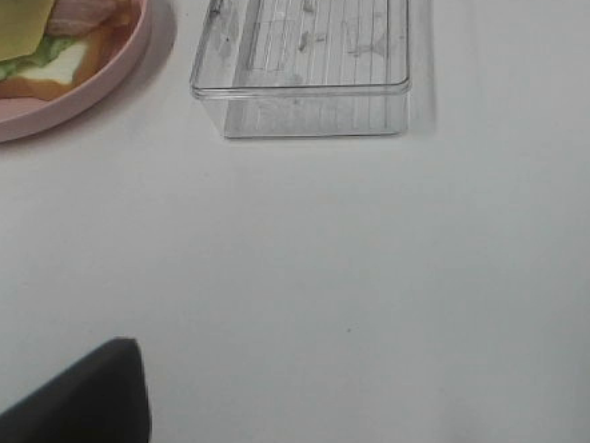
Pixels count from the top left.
Cam-frame gripper up/down to face the bacon:
Up.
left or right from the fingertips to the bacon:
Left.
the lettuce leaf horizontal offset from tool tip:
21 cm left.
